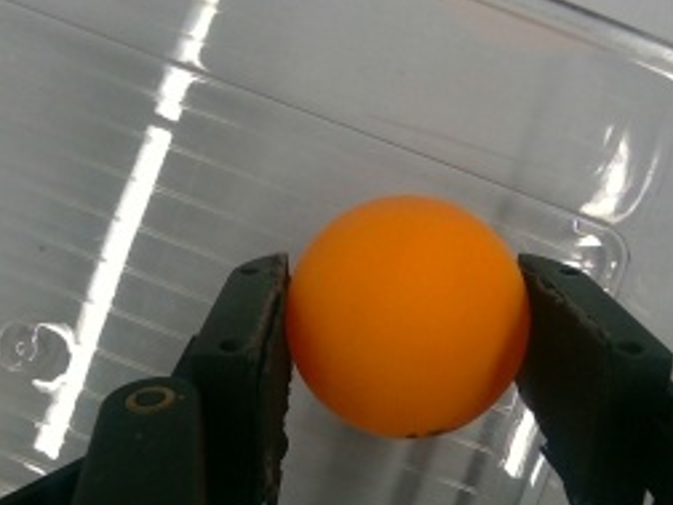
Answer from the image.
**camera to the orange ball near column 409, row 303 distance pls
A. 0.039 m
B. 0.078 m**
B.

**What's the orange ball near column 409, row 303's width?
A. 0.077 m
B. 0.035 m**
B.

